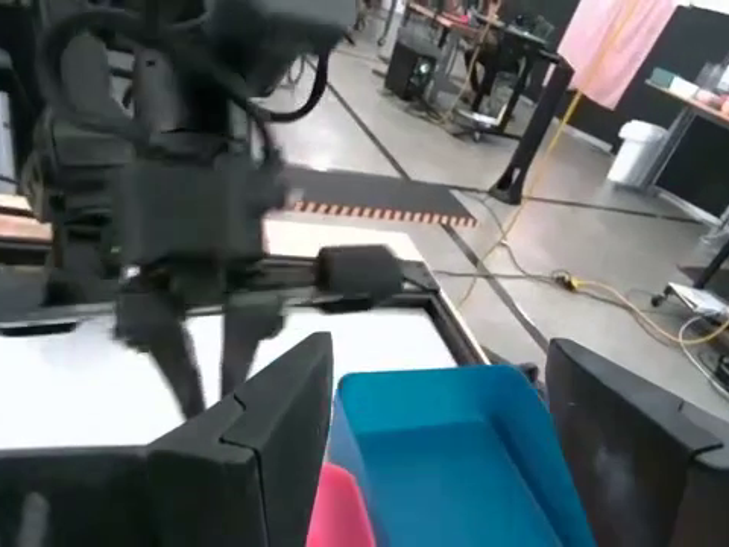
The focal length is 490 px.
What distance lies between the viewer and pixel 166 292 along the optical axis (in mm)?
239

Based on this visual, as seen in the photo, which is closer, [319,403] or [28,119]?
[319,403]

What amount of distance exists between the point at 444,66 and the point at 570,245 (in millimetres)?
2377

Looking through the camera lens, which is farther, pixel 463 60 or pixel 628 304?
pixel 463 60

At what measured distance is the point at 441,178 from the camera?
3.41m

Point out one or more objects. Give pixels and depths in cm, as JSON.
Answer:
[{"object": "blue tray", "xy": [438, 447], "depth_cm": 43.5}]

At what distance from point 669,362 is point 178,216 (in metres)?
2.69

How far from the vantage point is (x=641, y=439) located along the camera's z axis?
2.69 inches

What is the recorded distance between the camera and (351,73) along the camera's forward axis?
199.70 inches

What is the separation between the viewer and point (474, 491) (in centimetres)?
40.7

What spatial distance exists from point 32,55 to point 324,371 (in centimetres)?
82.8

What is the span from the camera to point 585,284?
2729mm

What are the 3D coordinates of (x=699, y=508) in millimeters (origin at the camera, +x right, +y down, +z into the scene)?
(41, 29, 58)

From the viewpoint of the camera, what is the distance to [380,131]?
3.87 m

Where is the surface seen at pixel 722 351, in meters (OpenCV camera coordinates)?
(1.922, 0.419, 2.497)

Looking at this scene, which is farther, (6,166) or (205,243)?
(6,166)

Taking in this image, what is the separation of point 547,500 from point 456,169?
11.268 feet

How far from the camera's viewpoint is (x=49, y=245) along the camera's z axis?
480 millimetres
